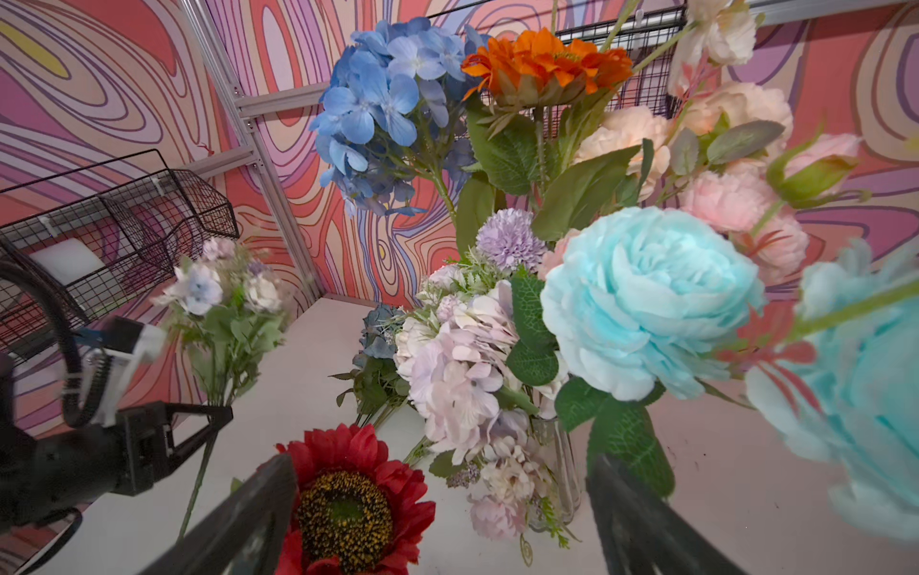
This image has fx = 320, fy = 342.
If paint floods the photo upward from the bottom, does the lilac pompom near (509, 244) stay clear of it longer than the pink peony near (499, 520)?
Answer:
Yes
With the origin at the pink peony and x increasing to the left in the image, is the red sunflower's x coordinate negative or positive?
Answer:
Positive
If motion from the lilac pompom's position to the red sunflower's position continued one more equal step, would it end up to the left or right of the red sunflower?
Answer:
Left
